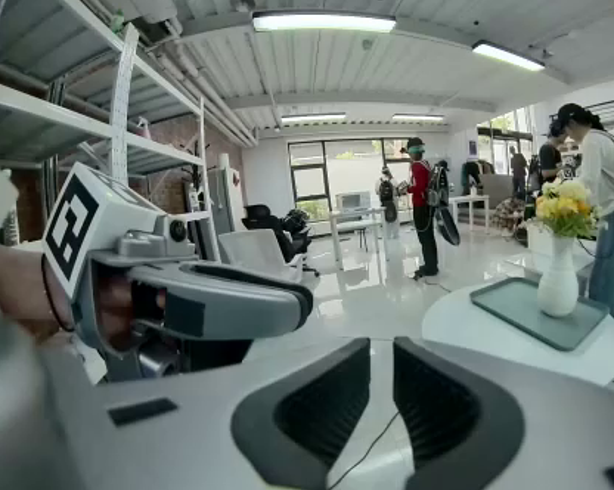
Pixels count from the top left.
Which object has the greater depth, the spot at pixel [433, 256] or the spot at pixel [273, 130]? the spot at pixel [273, 130]
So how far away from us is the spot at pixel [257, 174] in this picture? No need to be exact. approx. 5.0 meters
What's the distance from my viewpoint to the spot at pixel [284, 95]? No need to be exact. approx. 3.4 meters
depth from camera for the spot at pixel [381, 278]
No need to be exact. approx. 2.6 meters
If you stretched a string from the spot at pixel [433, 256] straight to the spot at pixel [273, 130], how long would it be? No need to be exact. approx. 4.3 meters
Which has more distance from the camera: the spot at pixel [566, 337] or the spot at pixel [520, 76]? the spot at pixel [520, 76]
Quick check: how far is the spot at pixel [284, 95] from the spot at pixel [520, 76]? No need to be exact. approx. 4.0 meters
